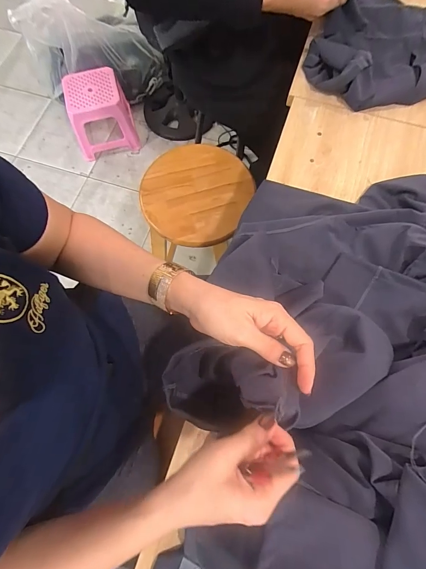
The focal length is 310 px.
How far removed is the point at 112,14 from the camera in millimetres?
1457

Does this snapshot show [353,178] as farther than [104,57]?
No

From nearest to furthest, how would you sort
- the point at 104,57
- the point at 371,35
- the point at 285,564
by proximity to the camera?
the point at 285,564, the point at 371,35, the point at 104,57

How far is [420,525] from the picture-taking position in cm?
26.3

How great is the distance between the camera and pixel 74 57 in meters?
1.288

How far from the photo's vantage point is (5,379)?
209 mm

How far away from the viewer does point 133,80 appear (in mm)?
1472

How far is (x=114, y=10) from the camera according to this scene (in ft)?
4.755

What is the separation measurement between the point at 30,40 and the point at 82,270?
142.5cm

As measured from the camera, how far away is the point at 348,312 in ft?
1.319

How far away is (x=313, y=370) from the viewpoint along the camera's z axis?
27.2 cm

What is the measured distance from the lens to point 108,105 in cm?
128.2

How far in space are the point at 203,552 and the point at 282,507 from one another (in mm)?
130

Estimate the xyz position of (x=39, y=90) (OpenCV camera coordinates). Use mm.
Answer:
(-849, -948, 1521)

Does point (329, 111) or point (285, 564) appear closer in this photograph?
point (285, 564)

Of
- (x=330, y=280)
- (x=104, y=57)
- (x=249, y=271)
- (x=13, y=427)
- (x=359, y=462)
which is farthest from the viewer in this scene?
(x=104, y=57)

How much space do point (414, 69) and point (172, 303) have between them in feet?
2.284

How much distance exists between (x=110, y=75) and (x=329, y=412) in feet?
4.915

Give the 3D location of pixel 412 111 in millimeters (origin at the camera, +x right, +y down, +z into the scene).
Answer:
(402, -348, 627)

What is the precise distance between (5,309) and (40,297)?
0.026 metres

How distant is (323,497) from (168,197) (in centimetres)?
66.0

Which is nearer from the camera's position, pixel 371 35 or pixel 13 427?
pixel 13 427

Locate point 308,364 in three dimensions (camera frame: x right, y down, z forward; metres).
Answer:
(0.084, 0.071, 0.274)
